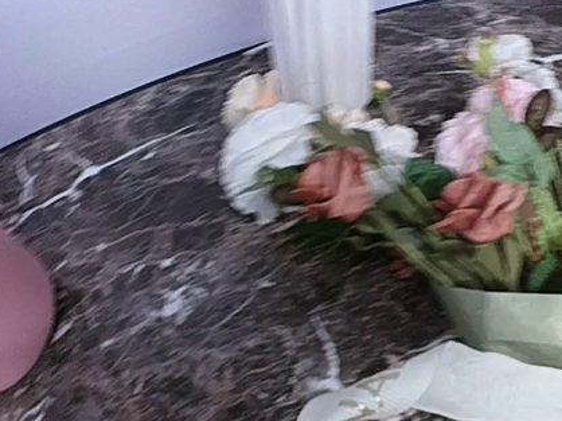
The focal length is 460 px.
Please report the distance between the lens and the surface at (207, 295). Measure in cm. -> 31 centimetres
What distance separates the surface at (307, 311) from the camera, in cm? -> 30 centimetres
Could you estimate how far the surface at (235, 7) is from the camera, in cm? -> 44 centimetres
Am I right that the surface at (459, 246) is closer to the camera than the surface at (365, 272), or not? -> yes
